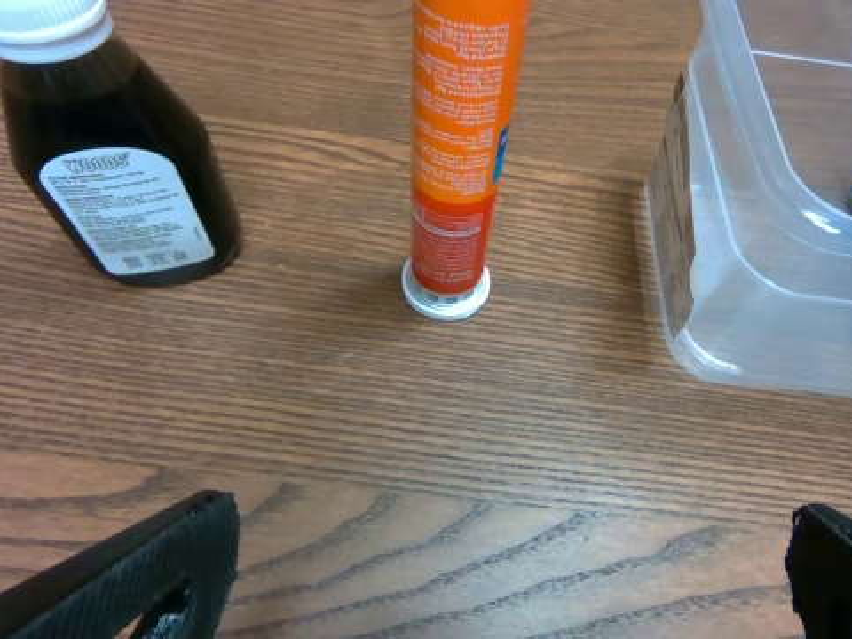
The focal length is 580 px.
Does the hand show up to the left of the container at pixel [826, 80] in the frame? Yes
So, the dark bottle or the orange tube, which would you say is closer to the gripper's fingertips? orange tube
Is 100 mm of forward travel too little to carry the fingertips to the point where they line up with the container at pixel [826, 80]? Yes
